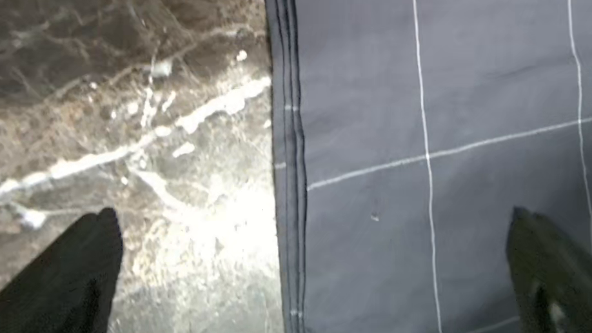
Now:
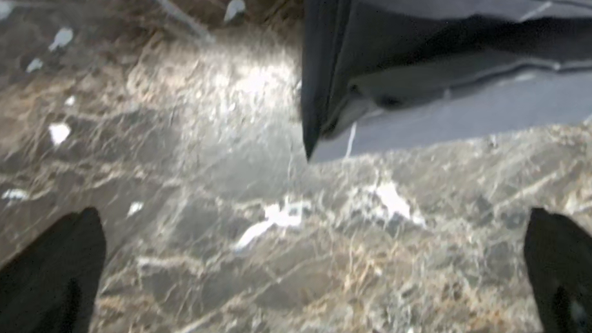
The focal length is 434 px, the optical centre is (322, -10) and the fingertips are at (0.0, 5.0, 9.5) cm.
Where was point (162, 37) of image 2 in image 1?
[161, 223]
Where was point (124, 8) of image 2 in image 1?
[132, 204]
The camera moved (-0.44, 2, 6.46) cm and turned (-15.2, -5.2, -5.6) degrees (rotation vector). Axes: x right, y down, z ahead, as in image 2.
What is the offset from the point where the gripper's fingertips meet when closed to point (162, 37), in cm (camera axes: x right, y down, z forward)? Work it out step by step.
Same point in image 1: (161, 223)
Lens distortion: small
With the camera's turn undone = (161, 223) rotated by (15.2, 5.2, 5.6) degrees = (203, 74)
Disparity in x = 203 - 162 = 41 px
Pixels from centre = 203 - 322 = -119 px
Depth = (focal length * move right - pixels from centre * move ahead) / disparity = (434 * (-0.44) - (-119) * 6.46) / 41 = (-190.96 - (-768.74)) / 41 = 577.78 / 41 = 14.1 cm
Right of the camera = (x - centre x) * depth / focal length = (162 - 322) * 14.1 / 434 = -5.2 cm
Down from the camera = (y - centre y) * depth / focal length = (37 - (-10)) * 14.1 / 434 = 1.5 cm
From the fingertips = (right, down, depth) - fingertips = (-5.2, 1.5, 14.1) - (0.0, 5.0, 9.5) = (-5.2, -3.5, 4.6) cm
Would the fingertips close on that exact spot? no
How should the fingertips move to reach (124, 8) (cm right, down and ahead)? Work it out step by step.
Same point in image 1: (132, 204)
Lens distortion: small
With the camera's turn undone = (132, 204) rotated by (15.2, 5.2, 5.6) degrees = (178, 55)
Disparity in x = 178 - 124 = 54 px
Pixels from centre = 178 - 322 = -144 px
Depth = (focal length * move right - pixels from centre * move ahead) / disparity = (434 * (-0.44) - (-144) * 6.46) / 54 = (-190.96 - (-930.24)) / 54 = 739.28 / 54 = 13.7 cm
Right of the camera = (x - centre x) * depth / focal length = (124 - 322) * 13.7 / 434 = -6.3 cm
Down from the camera = (y - centre y) * depth / focal length = (8 - (-10)) * 13.7 / 434 = 0.6 cm
From the fingertips = (right, down, depth) - fingertips = (-6.3, 0.6, 13.7) - (0.0, 5.0, 9.5) = (-6.3, -4.4, 4.2) cm
Would the fingertips close on that exact spot? no
